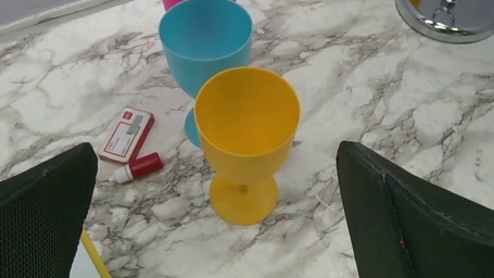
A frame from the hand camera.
Can you confirm whether the small red-and-white box seen at column 121, row 148 is narrower than 28 millimetres?
a: Yes
b: No
b
From the red-capped vial seen at column 148, row 164 to the small red-and-white box seen at column 121, row 148: what is the 3D move in camera-relative left/right, up/down and forward/back?
a: left 34 millimetres, up 16 millimetres, forward 14 millimetres
b: right 34 millimetres, up 16 millimetres, forward 14 millimetres
a
